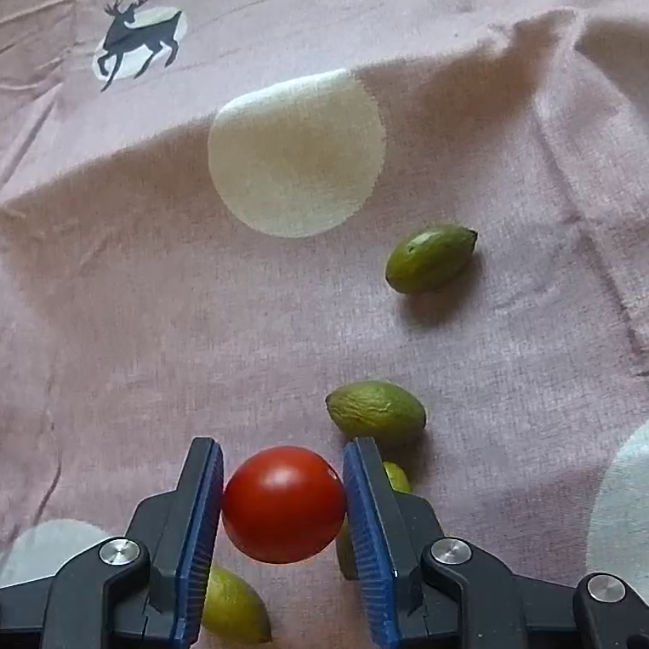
Q1. I'm curious how wide the small red tomato seen at 284,502 is. Measure in metres.
A1. 0.028 m

